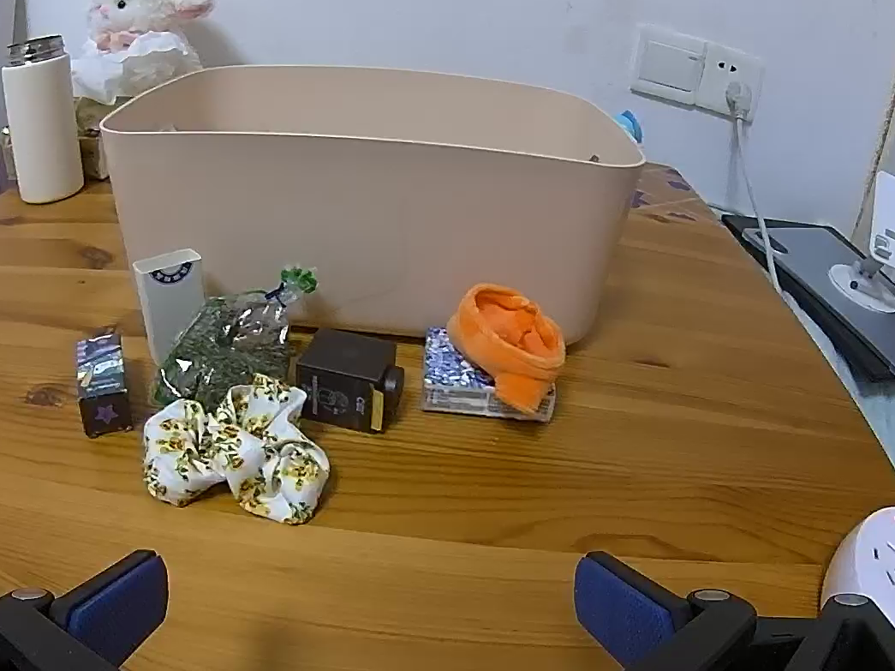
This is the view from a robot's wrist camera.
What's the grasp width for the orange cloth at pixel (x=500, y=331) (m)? 0.057
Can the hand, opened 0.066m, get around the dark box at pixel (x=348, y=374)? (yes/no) Yes.
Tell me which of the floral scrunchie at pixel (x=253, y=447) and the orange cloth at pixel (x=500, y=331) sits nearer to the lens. floral scrunchie
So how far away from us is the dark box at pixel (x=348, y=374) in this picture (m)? 0.284
